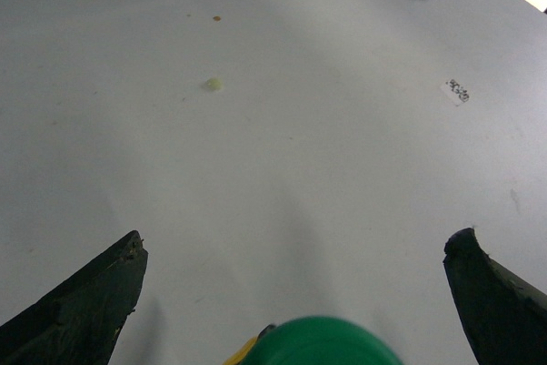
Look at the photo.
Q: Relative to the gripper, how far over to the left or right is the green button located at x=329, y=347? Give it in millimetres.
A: right 5 mm
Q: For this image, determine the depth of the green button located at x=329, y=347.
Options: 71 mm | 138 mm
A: 71 mm
